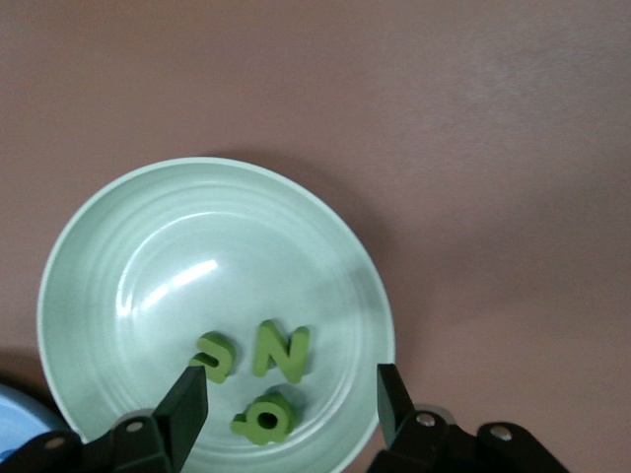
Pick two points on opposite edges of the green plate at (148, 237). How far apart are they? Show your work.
Actual size ~ 19.4 cm
Edge pixels: (36, 315), (390, 315)
Size in pixels = 390 - 36 = 354 px
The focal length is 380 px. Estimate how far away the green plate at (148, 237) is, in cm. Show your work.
Distance from the camera = focal length * actual size / size in pixels = 380 * 19.4 / 354 = 20.8 cm
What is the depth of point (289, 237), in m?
0.21
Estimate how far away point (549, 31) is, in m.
0.19
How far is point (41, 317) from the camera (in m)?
0.21
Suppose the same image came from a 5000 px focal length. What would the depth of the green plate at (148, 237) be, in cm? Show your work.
Distance from the camera = focal length * actual size / size in pixels = 5000 * 19.4 / 354 = 274.0 cm
